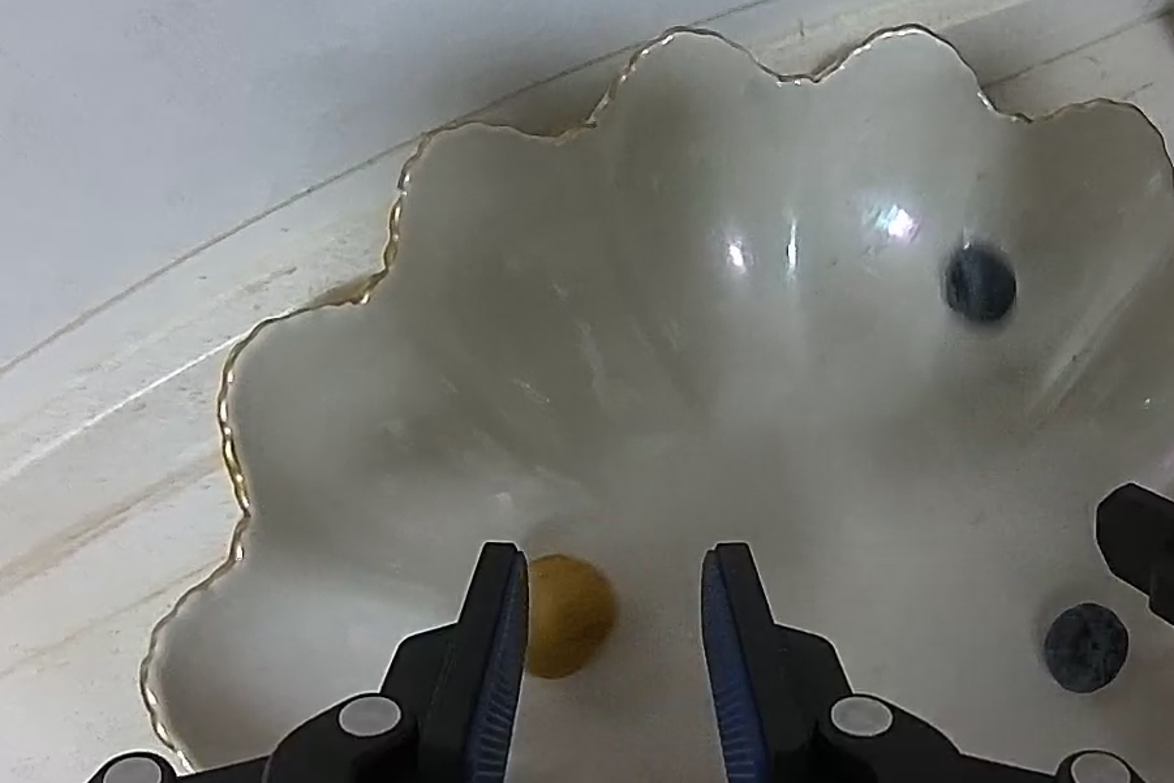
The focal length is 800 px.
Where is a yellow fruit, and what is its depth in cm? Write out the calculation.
Location: (568, 593)
Opposite edges: (569, 674), (574, 556)
Apparent size = √((574 - 569)² + (674 - 556)²) = 118 px
Physical size ≈ 2.8 cm
Distance from the camera = focal length · physical size / apparent size = 800 · 2.8 / 118 = 19.0 cm
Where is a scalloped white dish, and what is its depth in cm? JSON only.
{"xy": [670, 328], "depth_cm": 20.4}
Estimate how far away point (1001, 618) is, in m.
0.181
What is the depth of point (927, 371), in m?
0.208
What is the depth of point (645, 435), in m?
0.204
